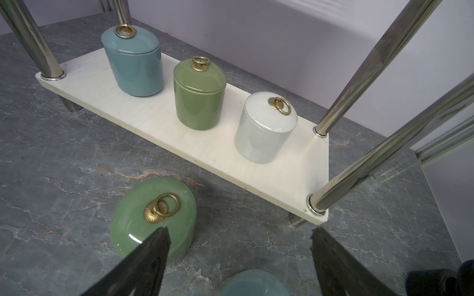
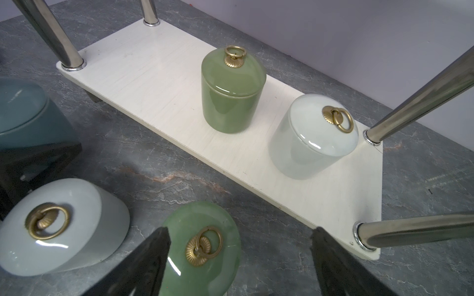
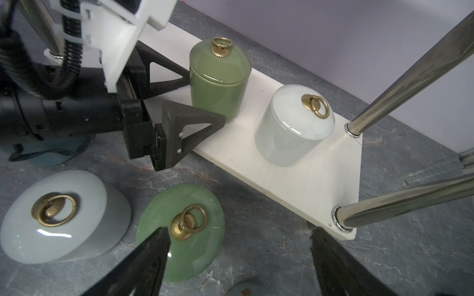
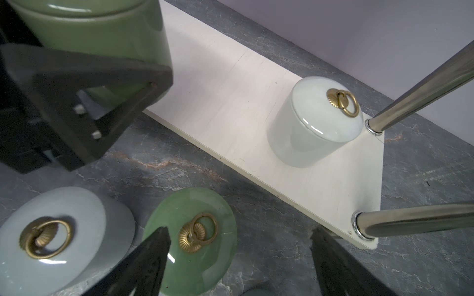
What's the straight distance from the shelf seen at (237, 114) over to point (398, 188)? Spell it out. thirty-three centimetres
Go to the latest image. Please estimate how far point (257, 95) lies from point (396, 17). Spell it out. thirty-five centimetres
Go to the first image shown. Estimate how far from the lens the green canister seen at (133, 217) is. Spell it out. sixteen centimetres
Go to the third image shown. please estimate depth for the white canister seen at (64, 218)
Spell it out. fourteen centimetres
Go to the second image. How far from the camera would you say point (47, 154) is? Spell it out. eighteen centimetres
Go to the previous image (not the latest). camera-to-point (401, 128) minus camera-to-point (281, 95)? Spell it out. twenty-seven centimetres
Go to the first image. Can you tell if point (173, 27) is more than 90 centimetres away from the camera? no
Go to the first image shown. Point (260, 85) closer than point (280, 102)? no
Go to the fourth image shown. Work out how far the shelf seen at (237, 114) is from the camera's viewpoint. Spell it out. twenty-three centimetres
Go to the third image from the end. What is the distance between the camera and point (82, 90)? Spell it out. thirty-one centimetres
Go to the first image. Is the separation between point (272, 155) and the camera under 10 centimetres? no
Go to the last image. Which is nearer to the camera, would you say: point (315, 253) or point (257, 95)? point (315, 253)
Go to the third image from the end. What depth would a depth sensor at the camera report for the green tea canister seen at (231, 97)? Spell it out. eighteen centimetres
